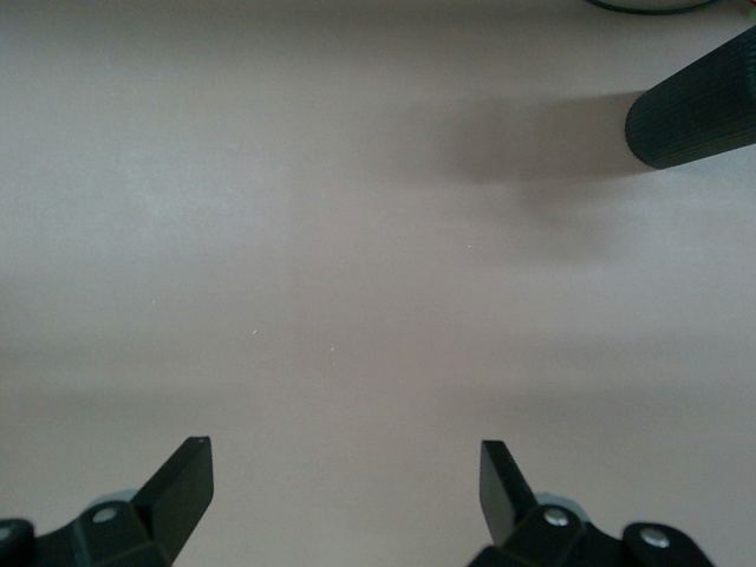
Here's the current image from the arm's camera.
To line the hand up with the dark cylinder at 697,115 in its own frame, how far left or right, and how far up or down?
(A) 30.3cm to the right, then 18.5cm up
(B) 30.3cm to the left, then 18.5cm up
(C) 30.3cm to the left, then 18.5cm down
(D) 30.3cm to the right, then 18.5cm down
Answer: A
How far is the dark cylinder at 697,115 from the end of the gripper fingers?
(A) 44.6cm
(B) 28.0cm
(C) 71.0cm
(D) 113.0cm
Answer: A
